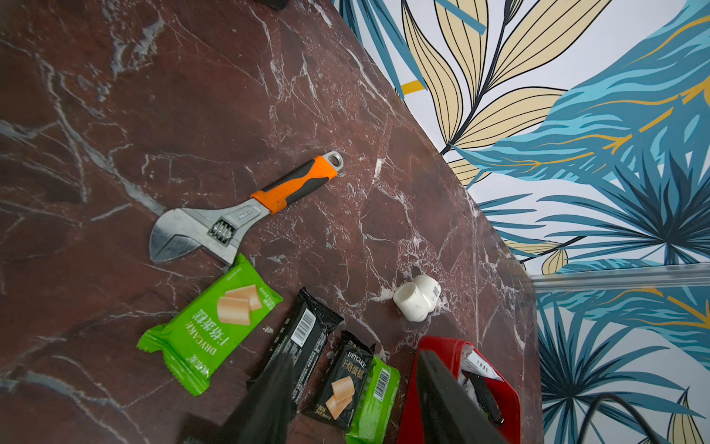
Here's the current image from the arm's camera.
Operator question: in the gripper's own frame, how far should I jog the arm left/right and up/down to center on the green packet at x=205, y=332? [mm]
The gripper should go 104 mm to the left and 55 mm down.
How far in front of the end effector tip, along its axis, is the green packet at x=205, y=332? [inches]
That'd be 2.4 in.
